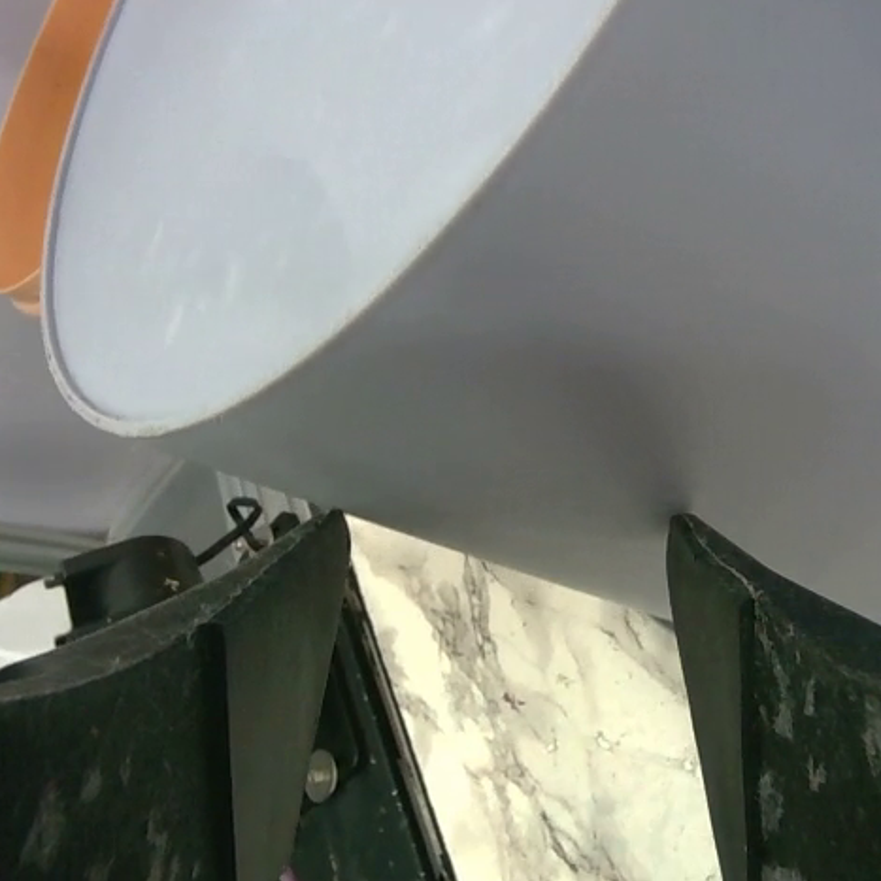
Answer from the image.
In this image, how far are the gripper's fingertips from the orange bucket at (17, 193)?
348mm.
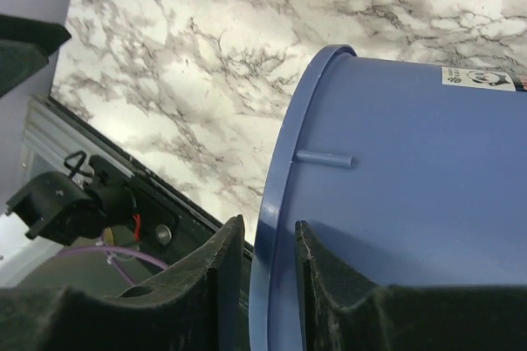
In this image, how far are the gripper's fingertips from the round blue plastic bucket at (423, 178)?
67mm.
